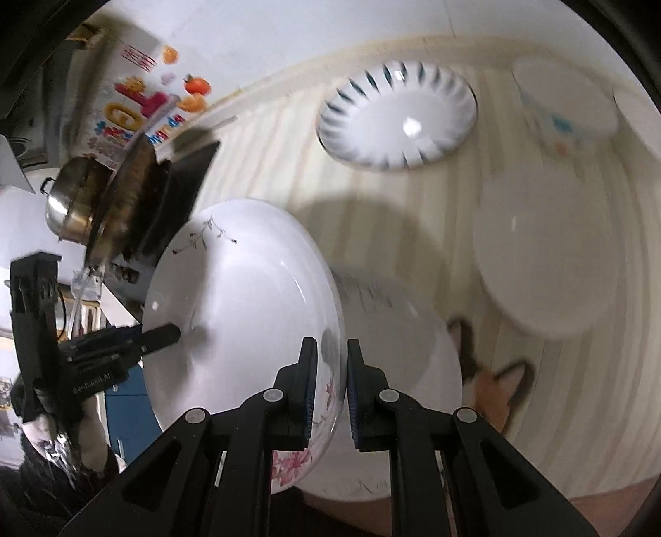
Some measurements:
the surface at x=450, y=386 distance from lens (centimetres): 14
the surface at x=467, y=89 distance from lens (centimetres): 18
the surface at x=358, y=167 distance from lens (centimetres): 24
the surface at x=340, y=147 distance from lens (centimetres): 25
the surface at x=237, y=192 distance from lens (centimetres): 34
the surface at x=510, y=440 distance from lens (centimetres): 13
